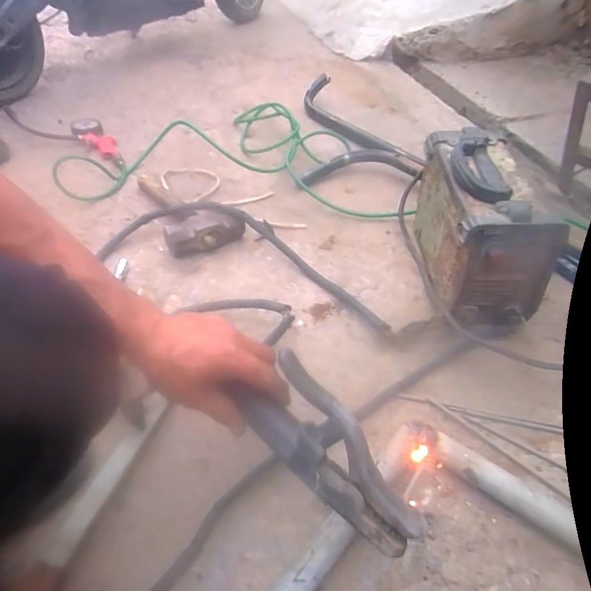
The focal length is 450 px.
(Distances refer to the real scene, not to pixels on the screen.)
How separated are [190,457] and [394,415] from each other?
26.4 centimetres

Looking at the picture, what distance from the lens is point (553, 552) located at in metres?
0.479

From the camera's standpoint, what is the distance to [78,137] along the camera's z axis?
1145 mm

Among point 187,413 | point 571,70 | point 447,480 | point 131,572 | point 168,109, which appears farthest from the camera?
point 571,70

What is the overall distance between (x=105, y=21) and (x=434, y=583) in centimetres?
161.7

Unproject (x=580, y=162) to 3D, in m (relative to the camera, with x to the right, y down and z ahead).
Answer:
(0.590, -0.276, 0.931)

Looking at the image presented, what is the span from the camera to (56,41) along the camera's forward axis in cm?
174.2

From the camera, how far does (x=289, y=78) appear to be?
154.6 cm

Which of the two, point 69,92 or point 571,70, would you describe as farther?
point 571,70

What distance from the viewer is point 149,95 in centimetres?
141.8

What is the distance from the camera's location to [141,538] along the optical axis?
0.482 m

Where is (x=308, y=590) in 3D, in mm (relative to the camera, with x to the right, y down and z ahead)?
(12, 279, 425)

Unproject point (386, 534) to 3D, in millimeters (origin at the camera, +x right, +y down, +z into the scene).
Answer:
(76, 200, 377)

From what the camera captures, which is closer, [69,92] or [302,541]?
[302,541]

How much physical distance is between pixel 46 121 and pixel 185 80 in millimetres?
505

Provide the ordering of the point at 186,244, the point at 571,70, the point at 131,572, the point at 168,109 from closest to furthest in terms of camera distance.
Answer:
1. the point at 131,572
2. the point at 186,244
3. the point at 168,109
4. the point at 571,70

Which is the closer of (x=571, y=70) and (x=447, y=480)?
(x=447, y=480)

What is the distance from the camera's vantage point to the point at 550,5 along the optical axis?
1.641m

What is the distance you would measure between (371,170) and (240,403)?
0.785 metres

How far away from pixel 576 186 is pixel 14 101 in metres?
1.545

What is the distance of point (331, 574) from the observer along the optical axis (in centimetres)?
46.8

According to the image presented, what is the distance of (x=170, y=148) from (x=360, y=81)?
0.736 meters

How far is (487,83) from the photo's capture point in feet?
5.153
